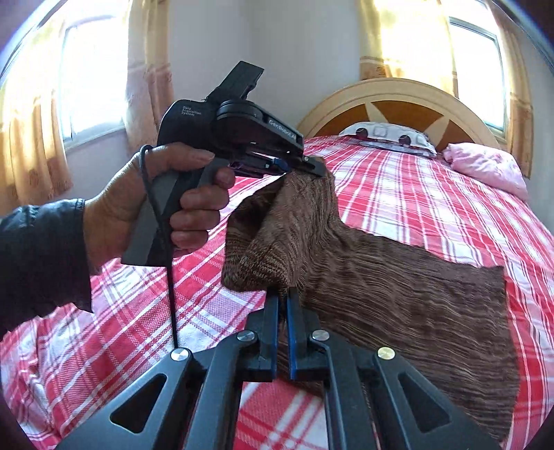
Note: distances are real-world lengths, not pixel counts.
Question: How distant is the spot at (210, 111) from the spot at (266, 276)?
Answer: I get 4.4 inches.

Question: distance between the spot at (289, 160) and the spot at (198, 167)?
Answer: Approximately 3.6 inches.

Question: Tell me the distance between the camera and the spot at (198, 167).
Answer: Close to 5.4 inches.

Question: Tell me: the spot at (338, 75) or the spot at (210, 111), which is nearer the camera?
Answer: The spot at (210, 111) is closest.

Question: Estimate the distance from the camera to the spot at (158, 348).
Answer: I'd say 7.0 inches.

